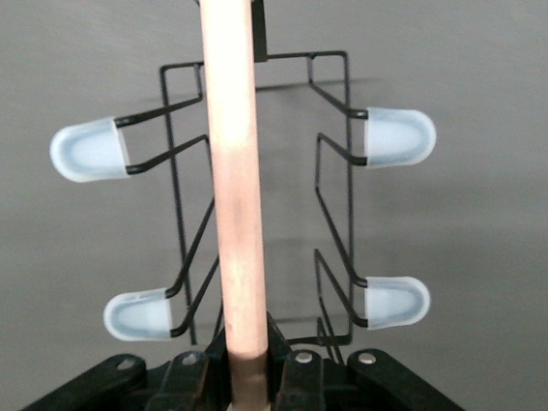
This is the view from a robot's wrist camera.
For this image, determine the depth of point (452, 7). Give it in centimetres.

That's 32.3 cm.

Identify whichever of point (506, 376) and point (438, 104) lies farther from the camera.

That would be point (506, 376).

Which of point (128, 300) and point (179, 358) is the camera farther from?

Probably point (128, 300).

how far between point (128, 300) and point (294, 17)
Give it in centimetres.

28.3 cm

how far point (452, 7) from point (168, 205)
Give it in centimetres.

Straight line: 31.7 cm.

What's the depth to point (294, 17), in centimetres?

The depth is 32.8 cm.

